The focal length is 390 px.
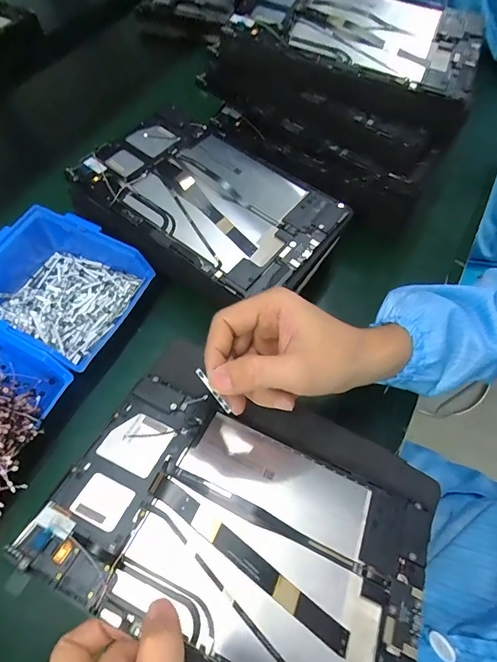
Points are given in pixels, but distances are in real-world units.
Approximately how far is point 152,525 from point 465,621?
227 millimetres

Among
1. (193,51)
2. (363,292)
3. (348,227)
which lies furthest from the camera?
(193,51)

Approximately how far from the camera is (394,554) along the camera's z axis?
264mm

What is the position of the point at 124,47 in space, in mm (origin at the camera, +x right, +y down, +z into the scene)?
(-411, -937, 1305)

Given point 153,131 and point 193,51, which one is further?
point 193,51

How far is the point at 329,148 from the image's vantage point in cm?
40.5

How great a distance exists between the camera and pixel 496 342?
1.063ft

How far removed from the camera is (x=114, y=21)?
3.988 feet

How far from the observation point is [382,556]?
0.858ft

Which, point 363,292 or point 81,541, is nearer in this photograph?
point 81,541

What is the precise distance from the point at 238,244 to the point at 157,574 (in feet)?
0.85

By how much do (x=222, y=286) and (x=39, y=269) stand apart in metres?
0.22

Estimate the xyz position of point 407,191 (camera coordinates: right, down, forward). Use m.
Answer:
(0.163, -0.144, 0.406)

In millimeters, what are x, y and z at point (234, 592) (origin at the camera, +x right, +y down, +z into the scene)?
(-8, 157, 237)

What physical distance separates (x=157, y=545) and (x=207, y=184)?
1.015ft

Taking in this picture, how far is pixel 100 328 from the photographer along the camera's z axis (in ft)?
1.24

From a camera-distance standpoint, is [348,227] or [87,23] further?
[87,23]

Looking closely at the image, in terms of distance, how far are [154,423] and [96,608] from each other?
0.12 metres

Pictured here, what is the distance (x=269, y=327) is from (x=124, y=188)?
0.699ft

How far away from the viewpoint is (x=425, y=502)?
0.29 m

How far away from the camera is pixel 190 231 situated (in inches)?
14.24

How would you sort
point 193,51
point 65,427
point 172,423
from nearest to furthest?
point 172,423 < point 65,427 < point 193,51

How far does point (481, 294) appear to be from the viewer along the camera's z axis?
328mm
